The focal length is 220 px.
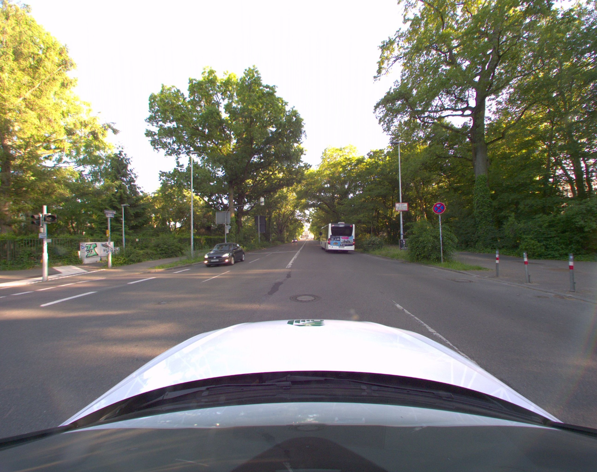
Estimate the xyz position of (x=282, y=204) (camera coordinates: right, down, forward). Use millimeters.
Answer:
(-5460, -7954, 60319)

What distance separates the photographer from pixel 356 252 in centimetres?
2287

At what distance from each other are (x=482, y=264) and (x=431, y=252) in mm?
2228

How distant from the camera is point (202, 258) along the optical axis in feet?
60.1

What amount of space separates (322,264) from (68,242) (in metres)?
17.3

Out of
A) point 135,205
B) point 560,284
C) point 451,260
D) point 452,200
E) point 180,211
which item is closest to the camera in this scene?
point 560,284

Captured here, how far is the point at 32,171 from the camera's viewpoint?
15346 mm

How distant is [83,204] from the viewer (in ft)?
78.9

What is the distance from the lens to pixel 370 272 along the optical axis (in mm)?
9772

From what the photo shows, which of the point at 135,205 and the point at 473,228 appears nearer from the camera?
the point at 473,228

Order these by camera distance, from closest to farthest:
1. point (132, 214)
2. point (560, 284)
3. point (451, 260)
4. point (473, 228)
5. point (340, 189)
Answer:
point (560, 284), point (451, 260), point (473, 228), point (132, 214), point (340, 189)

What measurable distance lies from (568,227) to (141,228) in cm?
3409

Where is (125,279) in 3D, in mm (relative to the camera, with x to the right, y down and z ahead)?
(-8028, 1997, 10148)

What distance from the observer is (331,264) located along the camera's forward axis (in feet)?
41.0

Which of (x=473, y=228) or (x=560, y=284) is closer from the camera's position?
(x=560, y=284)

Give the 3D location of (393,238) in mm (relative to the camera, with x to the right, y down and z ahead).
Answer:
(15651, 631, 38481)

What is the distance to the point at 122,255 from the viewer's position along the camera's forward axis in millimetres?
14890

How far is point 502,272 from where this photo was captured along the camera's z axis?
8.62 metres

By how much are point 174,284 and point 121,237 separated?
636 inches

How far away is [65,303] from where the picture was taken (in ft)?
20.2

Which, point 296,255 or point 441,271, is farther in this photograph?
point 296,255

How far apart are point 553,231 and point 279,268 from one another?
49.3 ft

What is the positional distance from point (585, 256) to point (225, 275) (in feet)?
57.4
